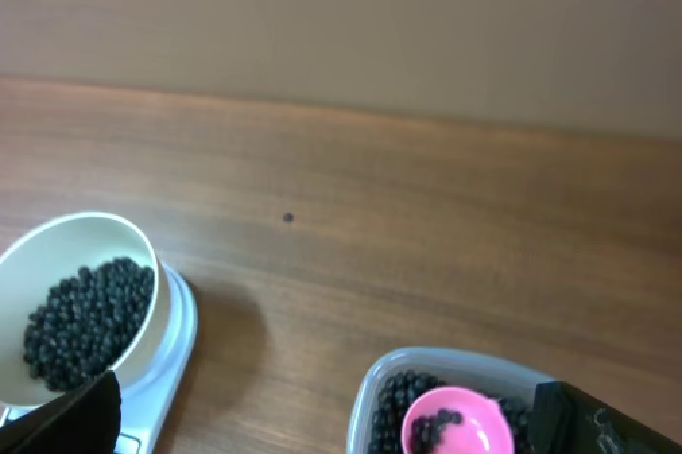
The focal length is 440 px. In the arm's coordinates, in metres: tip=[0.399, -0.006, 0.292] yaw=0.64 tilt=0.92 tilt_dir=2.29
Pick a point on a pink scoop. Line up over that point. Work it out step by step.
Pink scoop: at (457, 438)
Where the gripper would land: (370, 452)
Offset right in the picture ≈ 0.065 m
Offset up in the picture ≈ 0.010 m
Picture right, in the arm's axes = (cos(yaw), sin(yaw)) = (cos(0.64), sin(0.64)) = (0.802, 0.597)
Picture up, in the arm's axes = (-sin(yaw), cos(yaw)) = (-0.597, 0.802)
Move = offset right · picture right + offset up · picture up = 0.065 · (0.802, 0.597) + 0.010 · (-0.597, 0.802) = (0.046, 0.047) m
Goal = tip + move = (0.399, -0.006) + (0.046, 0.047) = (0.445, 0.041) m
Length of the move = √(0.046² + 0.047²) = 0.066 m
Lined up before moving (within 0.02 m)? 0.066 ≥ 0.02, so no
